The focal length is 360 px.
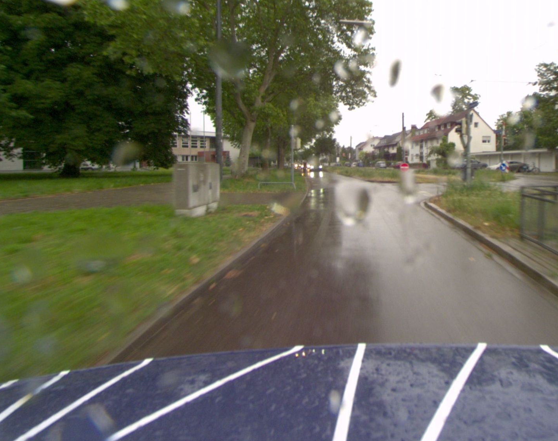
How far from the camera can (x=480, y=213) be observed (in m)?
8.00

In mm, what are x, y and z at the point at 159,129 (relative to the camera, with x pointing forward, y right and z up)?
(23787, -7032, 5713)

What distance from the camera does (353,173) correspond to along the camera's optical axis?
114 ft

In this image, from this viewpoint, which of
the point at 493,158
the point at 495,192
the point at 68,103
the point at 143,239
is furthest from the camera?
the point at 493,158

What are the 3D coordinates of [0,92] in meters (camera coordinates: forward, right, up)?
(17.75, -11.45, 5.62)

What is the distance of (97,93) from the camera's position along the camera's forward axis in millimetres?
22005

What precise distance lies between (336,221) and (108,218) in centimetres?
539

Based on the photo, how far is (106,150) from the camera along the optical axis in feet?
78.2

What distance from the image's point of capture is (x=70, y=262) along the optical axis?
5.91 meters

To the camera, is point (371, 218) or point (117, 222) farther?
point (371, 218)

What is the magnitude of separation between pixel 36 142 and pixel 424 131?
68.4m

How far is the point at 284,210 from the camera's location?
40.6 ft

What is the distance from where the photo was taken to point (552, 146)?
29.1m

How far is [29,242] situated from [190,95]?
21.0 m

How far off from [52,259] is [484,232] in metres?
7.29

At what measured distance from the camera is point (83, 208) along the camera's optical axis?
37.7 feet

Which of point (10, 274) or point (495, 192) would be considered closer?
point (10, 274)

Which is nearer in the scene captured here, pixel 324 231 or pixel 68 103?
pixel 324 231

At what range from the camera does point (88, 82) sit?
20.2 meters

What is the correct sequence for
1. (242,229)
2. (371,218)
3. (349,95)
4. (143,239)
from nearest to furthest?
(143,239) → (242,229) → (371,218) → (349,95)

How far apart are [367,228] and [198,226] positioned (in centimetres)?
397

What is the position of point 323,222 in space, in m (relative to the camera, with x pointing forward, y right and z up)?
(10.03, 1.33, -0.05)

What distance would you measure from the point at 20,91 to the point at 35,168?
23.5 m
